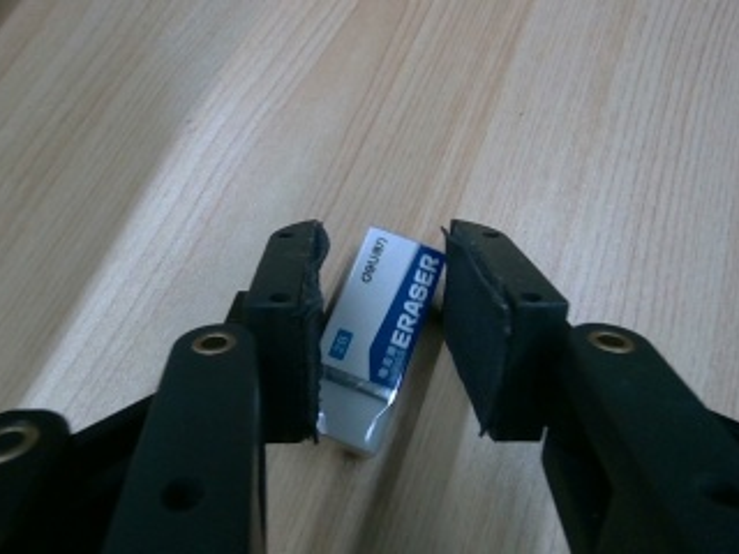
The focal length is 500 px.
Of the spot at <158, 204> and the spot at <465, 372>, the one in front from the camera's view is the spot at <465, 372>.
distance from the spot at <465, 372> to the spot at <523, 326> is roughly 2.2 centimetres
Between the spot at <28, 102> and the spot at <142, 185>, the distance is 4.2 centimetres.
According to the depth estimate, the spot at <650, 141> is 13.1 centimetres from the camera.
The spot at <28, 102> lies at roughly 12.7 centimetres from the camera.
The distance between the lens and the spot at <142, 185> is 12.0 centimetres.
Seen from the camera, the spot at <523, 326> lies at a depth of 7.3 centimetres.
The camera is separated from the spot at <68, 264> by 11.2 centimetres.
